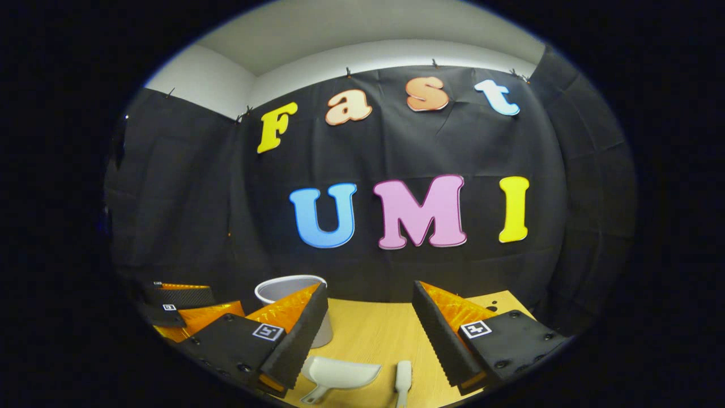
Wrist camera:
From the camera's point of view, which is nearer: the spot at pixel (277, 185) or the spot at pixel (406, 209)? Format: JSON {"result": "spot at pixel (406, 209)"}
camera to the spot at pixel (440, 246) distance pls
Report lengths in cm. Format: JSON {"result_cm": 47.6}
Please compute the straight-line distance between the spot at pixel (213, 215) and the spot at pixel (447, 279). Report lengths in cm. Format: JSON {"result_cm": 110.5}
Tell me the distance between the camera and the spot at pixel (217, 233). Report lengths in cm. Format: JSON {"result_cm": 71.9}
